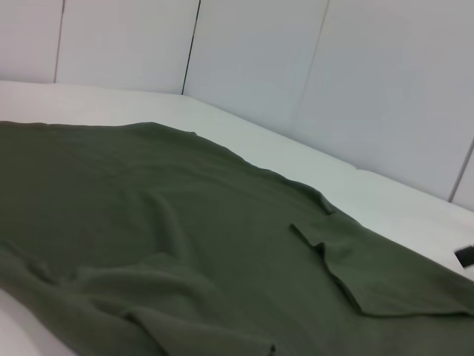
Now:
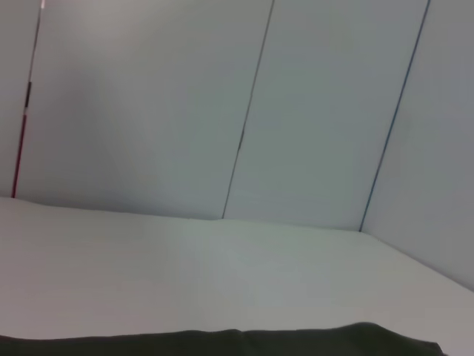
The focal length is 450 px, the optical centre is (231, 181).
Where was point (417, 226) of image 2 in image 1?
[224, 84]
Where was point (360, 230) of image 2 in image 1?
[182, 93]
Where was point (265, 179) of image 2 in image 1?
[92, 44]
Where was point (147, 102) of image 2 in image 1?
out of view
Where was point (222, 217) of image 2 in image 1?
[54, 81]
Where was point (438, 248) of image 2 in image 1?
[239, 99]
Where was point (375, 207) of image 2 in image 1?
[192, 72]
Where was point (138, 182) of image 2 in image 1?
out of view
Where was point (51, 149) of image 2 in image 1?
out of view
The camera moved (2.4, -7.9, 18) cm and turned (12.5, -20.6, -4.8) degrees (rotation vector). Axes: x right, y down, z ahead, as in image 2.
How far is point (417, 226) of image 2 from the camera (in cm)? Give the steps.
Match in image 1: (224, 84)
Lens distortion: small
With the camera's turn undone = (224, 84) rotated by (-12.5, 20.6, 4.8) degrees = (395, 188)
Shift in y = 188 − 226 = -38 px
Pixels from centre = 188 − 181 = 7 px
Depth = (focal length × move down − pixels from centre × move ahead) ÷ shift = (450 × (-7.9) − 7 × 18) ÷ (-38) = (-3555 − 126) ÷ (-38) = -3681 ÷ (-38) = 96.9 cm
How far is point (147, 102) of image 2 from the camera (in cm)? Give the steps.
Match in image 1: out of view, so can't triangulate
Estimated depth ≈ 81.8 cm
